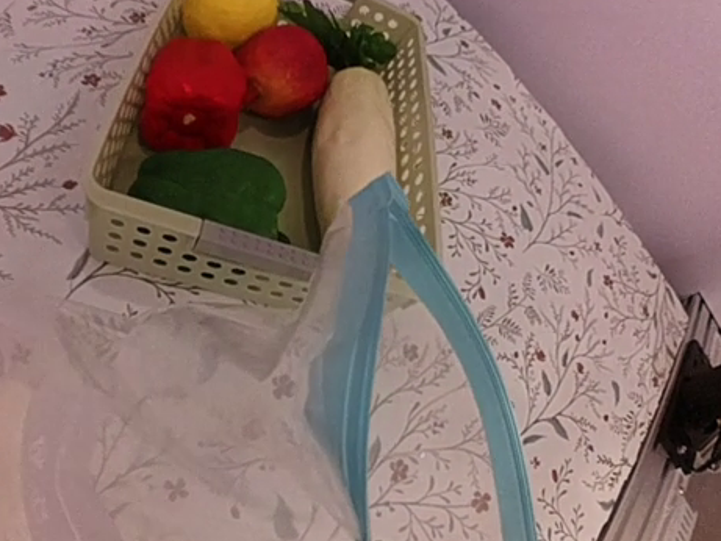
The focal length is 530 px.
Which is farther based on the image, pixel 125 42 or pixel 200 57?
pixel 125 42

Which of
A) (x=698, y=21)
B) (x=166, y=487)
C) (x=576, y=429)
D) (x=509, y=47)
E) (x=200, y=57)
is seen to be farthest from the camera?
(x=509, y=47)

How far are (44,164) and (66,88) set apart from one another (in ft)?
0.236

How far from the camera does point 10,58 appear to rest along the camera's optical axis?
323 mm

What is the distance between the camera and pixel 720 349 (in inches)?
26.32

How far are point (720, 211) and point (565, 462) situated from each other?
45.8 cm

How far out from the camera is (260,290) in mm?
316

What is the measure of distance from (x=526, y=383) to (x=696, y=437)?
278 millimetres

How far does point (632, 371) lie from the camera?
0.521 metres

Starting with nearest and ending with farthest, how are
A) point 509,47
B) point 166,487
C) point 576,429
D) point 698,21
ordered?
1. point 166,487
2. point 576,429
3. point 698,21
4. point 509,47

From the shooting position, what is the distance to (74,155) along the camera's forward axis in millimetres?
320

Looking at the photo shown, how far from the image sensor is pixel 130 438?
0.874ft

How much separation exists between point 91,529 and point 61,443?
4.9 centimetres

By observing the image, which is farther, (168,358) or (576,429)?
(576,429)

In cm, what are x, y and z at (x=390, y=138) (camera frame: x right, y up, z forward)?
(2.2, 9.6, 38.1)

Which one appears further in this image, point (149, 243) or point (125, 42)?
point (125, 42)

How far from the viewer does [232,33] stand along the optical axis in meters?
0.373

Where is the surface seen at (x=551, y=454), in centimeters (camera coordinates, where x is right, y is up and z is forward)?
(16.0, -15.3, 40.9)

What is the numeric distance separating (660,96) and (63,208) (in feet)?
2.274

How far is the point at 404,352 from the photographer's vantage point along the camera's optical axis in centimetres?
38.3

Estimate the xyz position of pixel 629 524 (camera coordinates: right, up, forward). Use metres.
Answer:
(0.255, -0.238, 0.421)

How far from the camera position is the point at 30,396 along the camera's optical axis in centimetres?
24.6

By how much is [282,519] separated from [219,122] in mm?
251
